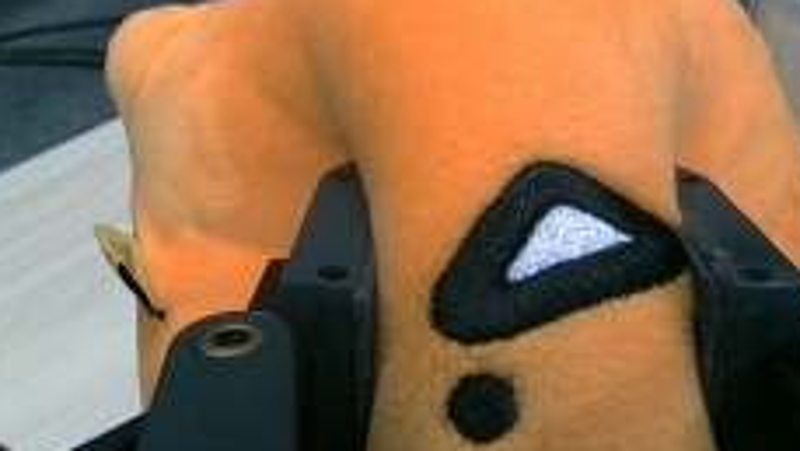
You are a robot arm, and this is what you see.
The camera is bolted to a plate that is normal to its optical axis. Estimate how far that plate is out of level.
37°.
